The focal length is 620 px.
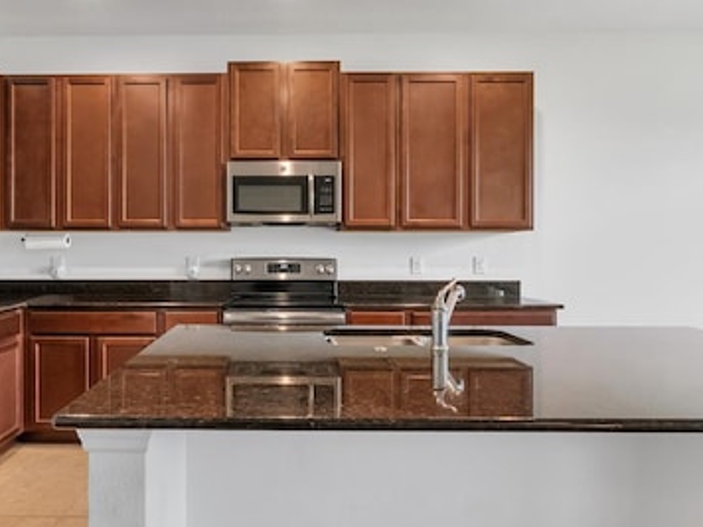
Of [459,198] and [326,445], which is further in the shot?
[459,198]

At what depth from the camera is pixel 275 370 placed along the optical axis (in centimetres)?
160

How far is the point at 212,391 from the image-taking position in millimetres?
1359

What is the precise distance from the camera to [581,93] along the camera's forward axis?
14.7ft

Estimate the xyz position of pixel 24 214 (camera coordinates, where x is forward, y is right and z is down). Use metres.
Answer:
(3.83, -2.15, -0.32)

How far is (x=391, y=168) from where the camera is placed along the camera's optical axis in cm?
404

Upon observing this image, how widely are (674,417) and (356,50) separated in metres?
3.58

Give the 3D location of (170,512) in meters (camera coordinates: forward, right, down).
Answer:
(1.53, -0.46, 0.62)

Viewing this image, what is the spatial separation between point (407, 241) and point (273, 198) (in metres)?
1.04

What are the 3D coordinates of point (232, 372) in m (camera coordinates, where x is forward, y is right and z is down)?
(1.56, -0.31, 0.28)

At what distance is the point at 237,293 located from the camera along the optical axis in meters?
4.25

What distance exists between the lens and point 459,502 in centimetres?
181

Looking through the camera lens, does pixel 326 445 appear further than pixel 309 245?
No

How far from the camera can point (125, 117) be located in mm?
3884

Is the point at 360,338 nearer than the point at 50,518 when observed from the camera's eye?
Yes

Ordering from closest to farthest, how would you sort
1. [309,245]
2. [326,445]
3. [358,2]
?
[326,445] → [358,2] → [309,245]

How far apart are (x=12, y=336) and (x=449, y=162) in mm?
2887

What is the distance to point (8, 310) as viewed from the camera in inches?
133

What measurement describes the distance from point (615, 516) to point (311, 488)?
2.76 feet

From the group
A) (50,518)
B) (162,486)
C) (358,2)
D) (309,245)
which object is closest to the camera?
(162,486)

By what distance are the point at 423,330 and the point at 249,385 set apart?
3.71ft

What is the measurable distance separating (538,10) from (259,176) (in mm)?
2019

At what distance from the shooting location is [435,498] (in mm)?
1803
